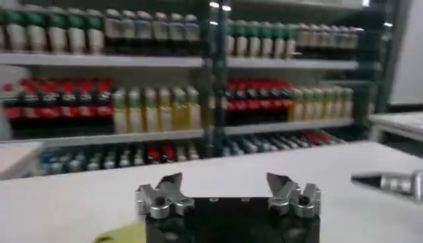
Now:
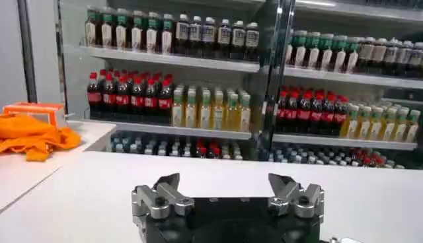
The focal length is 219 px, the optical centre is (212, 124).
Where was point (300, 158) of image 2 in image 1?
[256, 147]
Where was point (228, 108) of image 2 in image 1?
[176, 107]
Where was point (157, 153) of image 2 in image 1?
[104, 166]
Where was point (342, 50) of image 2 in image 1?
[279, 38]
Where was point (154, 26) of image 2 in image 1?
[78, 24]
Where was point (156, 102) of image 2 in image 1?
[94, 110]
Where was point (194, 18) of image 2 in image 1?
[125, 13]
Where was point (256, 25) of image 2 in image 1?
[193, 17]
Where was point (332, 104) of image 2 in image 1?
[278, 91]
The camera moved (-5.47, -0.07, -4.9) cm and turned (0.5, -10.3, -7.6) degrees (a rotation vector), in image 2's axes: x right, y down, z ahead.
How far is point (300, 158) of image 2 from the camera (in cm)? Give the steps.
Same point in image 1: (256, 147)
Lens distortion: small
Without the rotation = (256, 147) rotated by (-0.5, 10.3, 7.6) degrees = (295, 159)
Shift in x = 295 - 300 = -5 px, too small to triangulate
Depth ~ 125.3 cm
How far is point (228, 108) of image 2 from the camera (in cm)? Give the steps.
Same point in image 1: (176, 107)
Lens distortion: small
Without the rotation = (176, 107) rotated by (-0.5, 10.3, 7.6) degrees = (218, 107)
Shift in x = 218 - 228 = -10 px
Pixels from centre = 218 - 212 = 6 px
Depth = (focal length * move right - pixels from centre * move ahead) / shift = (219 * (-5.47) - 6 * (-4.9)) / (-10) = (-1197.93 - (-29.4)) / (-10) = -1168.53 / (-10) = 116.9 cm
